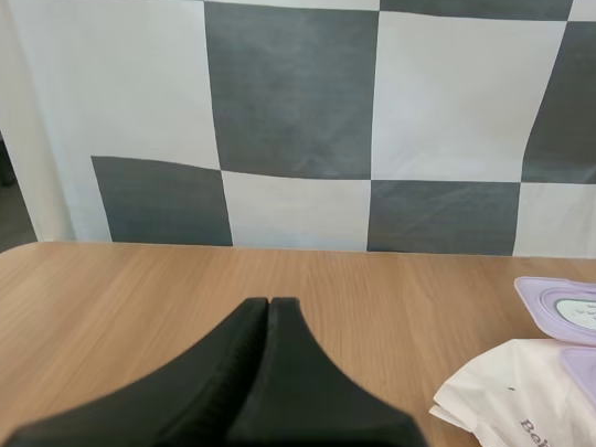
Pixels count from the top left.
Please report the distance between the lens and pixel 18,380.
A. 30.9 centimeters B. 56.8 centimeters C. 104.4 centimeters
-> A
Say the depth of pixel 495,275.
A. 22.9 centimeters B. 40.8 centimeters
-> B
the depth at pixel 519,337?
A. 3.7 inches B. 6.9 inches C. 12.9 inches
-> C
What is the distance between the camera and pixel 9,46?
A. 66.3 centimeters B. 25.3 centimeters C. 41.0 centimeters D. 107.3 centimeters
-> C
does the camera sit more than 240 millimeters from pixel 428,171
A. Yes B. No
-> A
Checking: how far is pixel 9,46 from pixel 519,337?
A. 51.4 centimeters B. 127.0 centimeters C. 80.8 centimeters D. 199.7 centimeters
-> A
